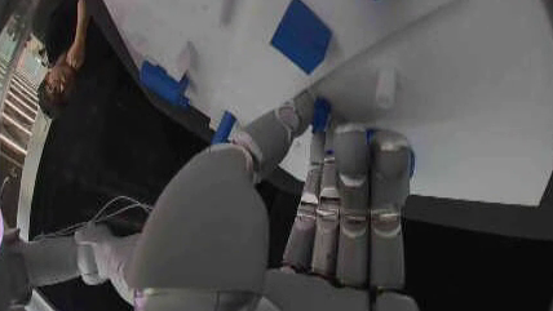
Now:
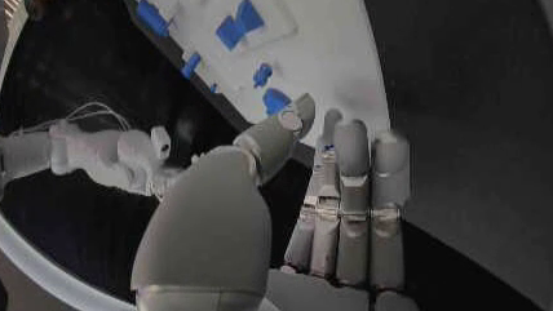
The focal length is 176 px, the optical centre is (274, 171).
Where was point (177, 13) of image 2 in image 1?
[191, 64]
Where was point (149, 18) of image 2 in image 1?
[160, 87]
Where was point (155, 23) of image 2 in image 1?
[169, 91]
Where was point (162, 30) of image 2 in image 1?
[178, 98]
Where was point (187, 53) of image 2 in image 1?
[215, 118]
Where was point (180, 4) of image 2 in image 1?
[192, 47]
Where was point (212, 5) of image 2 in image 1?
[245, 10]
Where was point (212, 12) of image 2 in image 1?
[246, 25]
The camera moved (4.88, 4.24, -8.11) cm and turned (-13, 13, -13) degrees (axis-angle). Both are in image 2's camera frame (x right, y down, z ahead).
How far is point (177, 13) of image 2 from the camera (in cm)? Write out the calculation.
Same point in image 1: (191, 64)
Lens distortion: too large to triangulate
Depth ≈ 19.0 cm
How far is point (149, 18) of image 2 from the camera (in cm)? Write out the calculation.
Same point in image 1: (160, 87)
Lens distortion: too large to triangulate
Depth ≈ 19.9 cm
